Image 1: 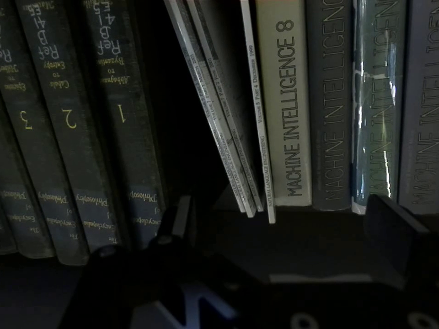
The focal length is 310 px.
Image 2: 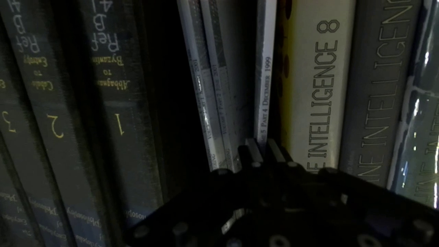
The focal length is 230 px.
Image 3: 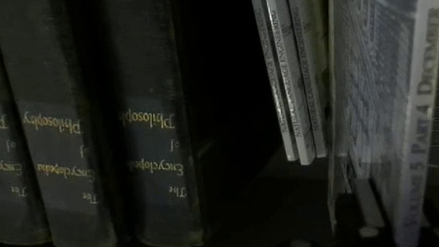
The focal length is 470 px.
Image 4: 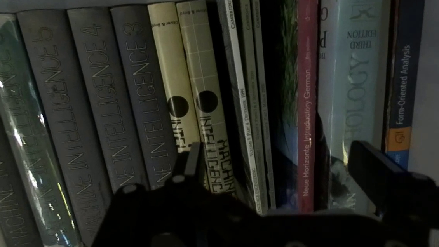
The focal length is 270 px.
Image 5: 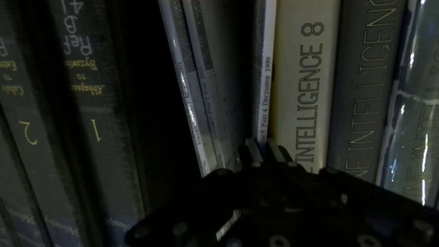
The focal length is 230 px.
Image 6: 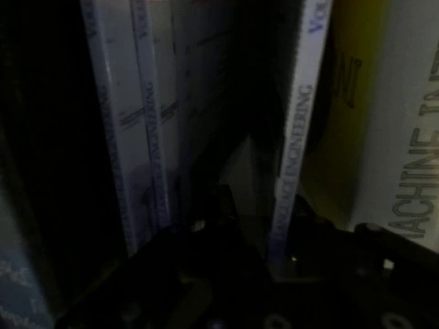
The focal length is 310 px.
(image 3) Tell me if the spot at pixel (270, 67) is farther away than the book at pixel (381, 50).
yes
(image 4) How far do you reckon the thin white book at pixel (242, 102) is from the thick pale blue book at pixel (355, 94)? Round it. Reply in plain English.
Around 9 centimeters, point to point.
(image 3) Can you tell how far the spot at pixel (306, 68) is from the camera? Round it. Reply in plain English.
It's 26 centimeters away.
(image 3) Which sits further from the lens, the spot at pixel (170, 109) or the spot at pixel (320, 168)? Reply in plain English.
The farther one is the spot at pixel (320, 168).
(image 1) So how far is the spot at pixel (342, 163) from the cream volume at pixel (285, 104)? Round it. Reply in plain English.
It comes to 8 centimeters.
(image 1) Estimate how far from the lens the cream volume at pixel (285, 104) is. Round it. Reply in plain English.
30 centimeters or so.
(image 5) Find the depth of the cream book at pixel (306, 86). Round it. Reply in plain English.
Estimated at 17 centimeters.
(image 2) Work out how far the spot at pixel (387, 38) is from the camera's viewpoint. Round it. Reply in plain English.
Somewhere near 16 centimeters.
